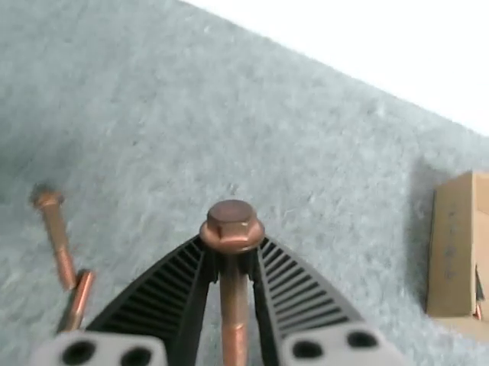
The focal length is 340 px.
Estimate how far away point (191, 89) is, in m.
0.356
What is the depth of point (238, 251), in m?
0.111
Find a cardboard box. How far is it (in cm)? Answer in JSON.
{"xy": [458, 252], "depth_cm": 33.4}
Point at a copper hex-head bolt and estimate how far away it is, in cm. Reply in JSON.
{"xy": [231, 226], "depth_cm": 11.1}
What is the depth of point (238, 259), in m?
0.113
